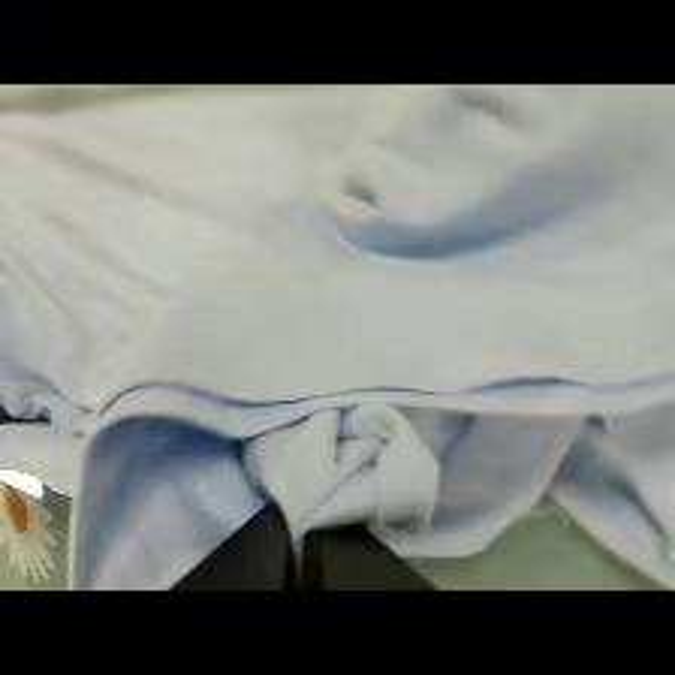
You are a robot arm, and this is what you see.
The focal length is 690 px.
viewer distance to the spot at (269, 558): 14.6 centimetres.
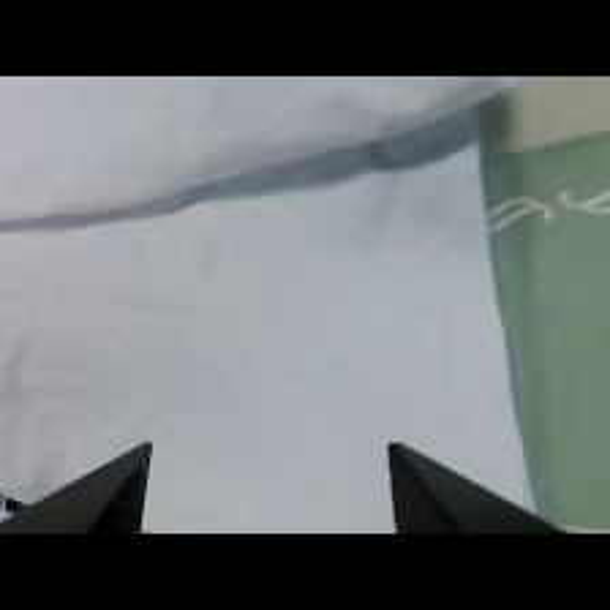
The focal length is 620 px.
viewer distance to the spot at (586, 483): 22.4 centimetres.
